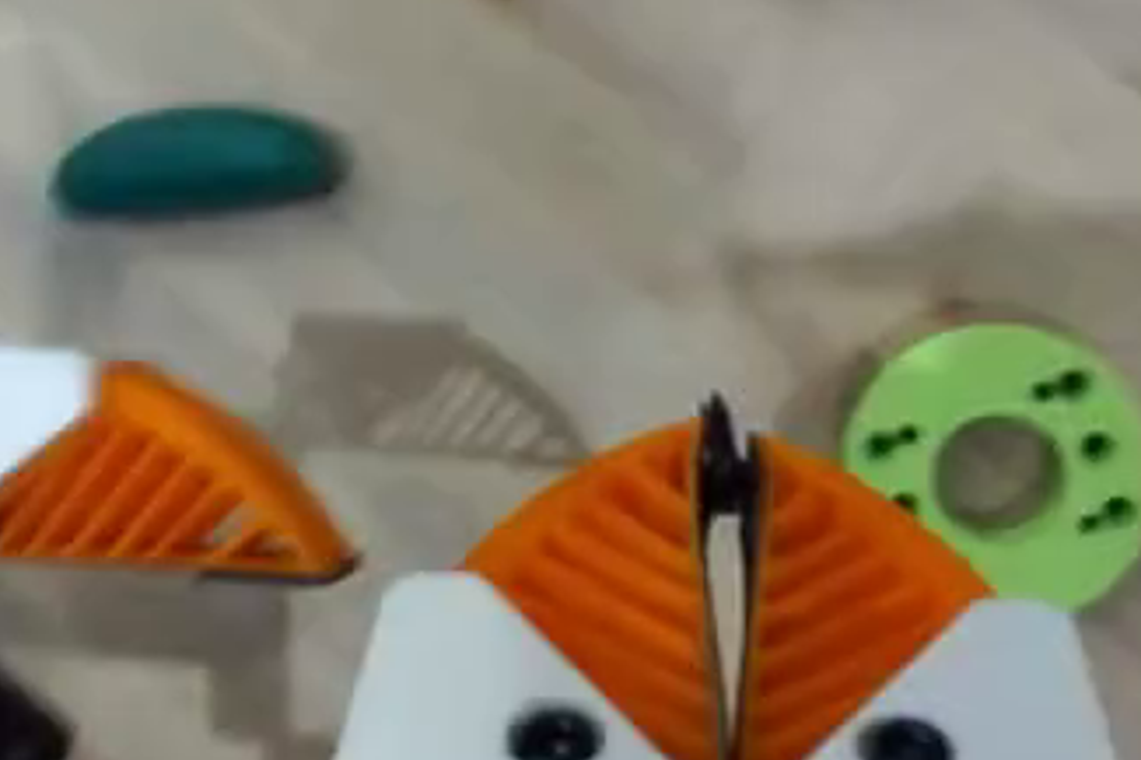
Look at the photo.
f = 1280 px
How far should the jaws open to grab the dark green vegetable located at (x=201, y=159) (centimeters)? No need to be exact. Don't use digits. Three centimetres.
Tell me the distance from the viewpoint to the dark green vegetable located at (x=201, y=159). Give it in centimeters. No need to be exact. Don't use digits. Thirty-eight centimetres.
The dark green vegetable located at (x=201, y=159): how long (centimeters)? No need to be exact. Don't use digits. Nine centimetres.
